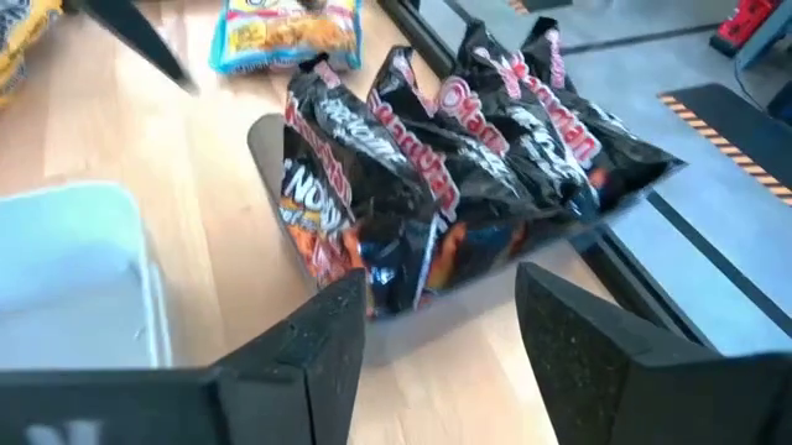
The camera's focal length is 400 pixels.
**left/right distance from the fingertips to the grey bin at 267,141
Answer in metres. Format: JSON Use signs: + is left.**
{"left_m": 0.111}

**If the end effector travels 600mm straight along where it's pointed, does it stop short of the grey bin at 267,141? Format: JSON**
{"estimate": false}

